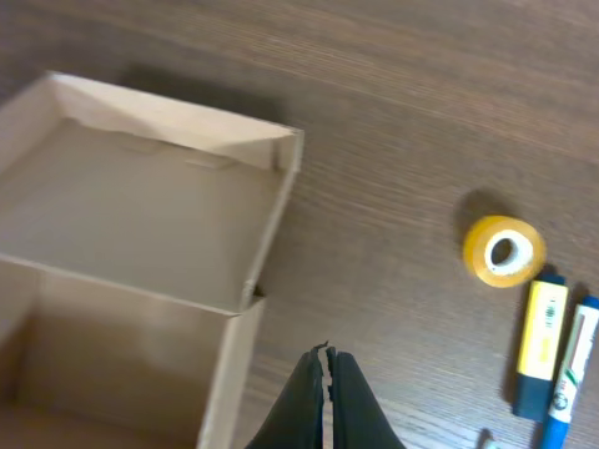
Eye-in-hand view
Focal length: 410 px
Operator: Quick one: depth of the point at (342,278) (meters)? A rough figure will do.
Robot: 0.34
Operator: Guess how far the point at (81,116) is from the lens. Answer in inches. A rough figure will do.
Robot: 13
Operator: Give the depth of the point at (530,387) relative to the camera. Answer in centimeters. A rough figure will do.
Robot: 30
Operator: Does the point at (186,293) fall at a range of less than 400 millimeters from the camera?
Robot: yes
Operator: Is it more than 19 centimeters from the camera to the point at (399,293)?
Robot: yes
